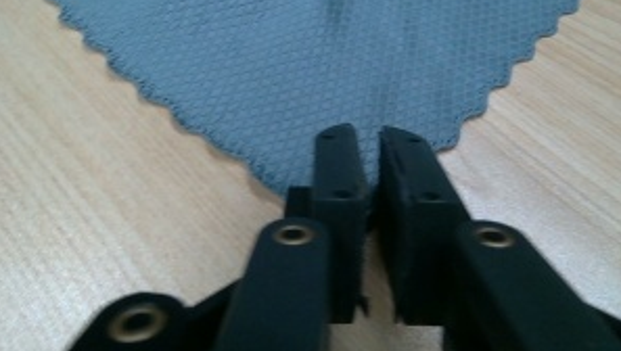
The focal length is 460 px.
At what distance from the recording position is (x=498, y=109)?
0.125m

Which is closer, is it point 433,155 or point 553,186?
point 433,155

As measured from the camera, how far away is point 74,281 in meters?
0.108

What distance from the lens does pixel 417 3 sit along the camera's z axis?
0.135 meters

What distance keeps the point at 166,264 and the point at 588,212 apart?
0.105 m

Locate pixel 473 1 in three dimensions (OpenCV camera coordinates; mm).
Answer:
(51, -54, 136)

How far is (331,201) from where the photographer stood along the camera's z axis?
78 millimetres

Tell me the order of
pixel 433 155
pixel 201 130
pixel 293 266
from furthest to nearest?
pixel 201 130
pixel 433 155
pixel 293 266

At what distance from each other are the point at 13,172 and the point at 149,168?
0.035 m

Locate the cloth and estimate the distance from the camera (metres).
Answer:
(306, 26), 0.128 metres

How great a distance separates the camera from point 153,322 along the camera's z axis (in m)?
0.062

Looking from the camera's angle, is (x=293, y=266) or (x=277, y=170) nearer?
(x=293, y=266)

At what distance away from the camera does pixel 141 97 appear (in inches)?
4.90

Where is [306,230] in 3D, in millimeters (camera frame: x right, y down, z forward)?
(-1, 9, 74)

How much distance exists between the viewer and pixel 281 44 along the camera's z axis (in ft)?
0.409

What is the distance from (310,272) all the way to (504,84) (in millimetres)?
90

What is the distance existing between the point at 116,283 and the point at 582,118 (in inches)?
5.08

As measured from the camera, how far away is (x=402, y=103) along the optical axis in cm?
11.4
